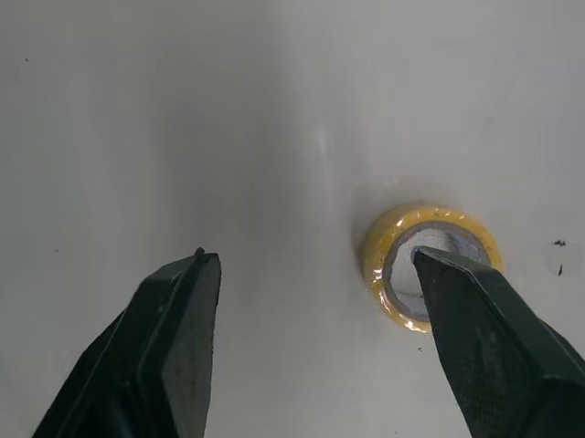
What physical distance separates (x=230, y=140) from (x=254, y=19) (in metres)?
0.042

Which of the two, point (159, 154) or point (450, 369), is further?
point (159, 154)

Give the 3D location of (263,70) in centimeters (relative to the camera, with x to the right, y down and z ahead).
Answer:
(-1.0, -5.3, 12.7)

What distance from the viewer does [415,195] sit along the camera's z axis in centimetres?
13.4

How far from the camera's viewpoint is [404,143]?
0.132 metres

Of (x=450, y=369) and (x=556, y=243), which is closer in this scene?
(x=450, y=369)

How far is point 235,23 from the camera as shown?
124mm

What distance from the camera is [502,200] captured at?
0.134 meters

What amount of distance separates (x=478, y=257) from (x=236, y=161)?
0.095 meters

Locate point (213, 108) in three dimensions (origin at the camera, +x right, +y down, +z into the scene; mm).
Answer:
(-28, -40, 128)

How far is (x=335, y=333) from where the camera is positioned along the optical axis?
0.442ft

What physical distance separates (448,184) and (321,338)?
0.075m

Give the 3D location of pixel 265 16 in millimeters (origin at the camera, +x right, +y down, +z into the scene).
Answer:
(-9, -71, 124)

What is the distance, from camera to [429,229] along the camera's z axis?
5.23 inches

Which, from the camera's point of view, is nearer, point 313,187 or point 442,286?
point 442,286

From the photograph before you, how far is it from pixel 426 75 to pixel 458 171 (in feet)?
0.121

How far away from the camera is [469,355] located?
0.237 ft

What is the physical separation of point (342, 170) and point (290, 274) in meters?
0.043

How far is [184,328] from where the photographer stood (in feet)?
0.217

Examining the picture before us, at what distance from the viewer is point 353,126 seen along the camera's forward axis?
0.131 metres

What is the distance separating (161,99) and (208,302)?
78mm
